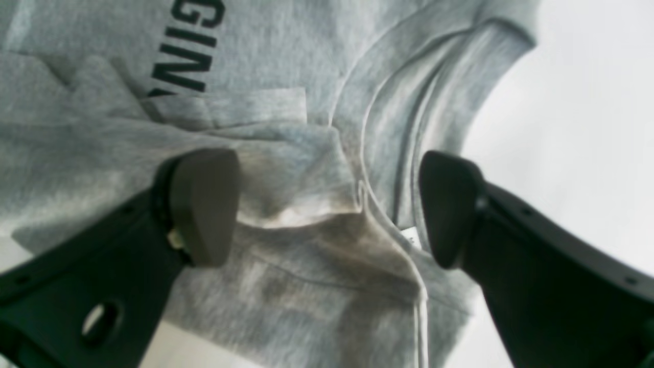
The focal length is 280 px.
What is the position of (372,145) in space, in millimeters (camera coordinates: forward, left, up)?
(171, -28, 24)

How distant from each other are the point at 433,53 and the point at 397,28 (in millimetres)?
28

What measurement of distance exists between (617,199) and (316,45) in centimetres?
20.3

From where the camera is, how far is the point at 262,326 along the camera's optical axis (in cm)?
16.0

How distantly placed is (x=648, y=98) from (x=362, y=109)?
17.5 cm

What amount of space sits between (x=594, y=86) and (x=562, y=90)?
20mm

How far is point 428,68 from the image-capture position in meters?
0.170

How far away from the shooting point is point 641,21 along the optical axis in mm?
171

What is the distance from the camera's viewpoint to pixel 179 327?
0.162 m

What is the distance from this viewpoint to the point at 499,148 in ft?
0.556

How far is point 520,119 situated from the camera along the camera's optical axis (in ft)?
0.557

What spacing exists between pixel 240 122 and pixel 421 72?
0.379 ft

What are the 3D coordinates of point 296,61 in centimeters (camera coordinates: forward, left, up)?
(17.8, 1.9, 7.8)

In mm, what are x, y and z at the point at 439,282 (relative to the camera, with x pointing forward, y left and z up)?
(155, -62, -54)

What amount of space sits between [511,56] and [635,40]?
8.2cm

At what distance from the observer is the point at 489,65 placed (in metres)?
0.170

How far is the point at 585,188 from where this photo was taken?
0.537ft

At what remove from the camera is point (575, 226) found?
163mm
